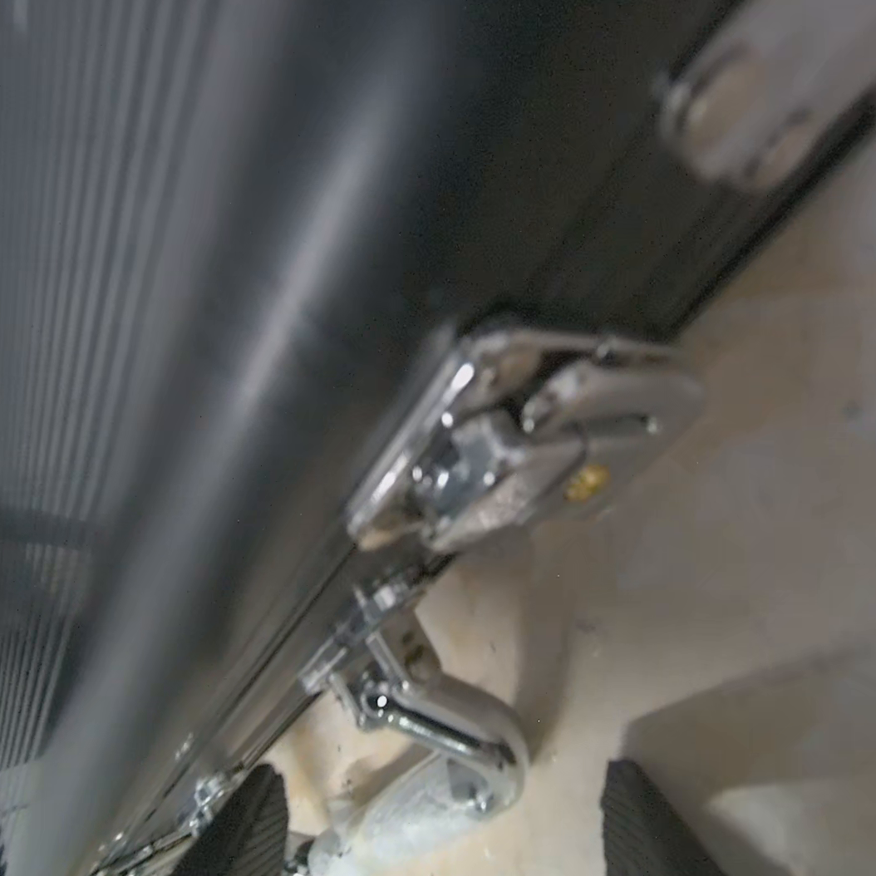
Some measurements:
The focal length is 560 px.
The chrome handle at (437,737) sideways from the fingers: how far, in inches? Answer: Left: 0.1 inches
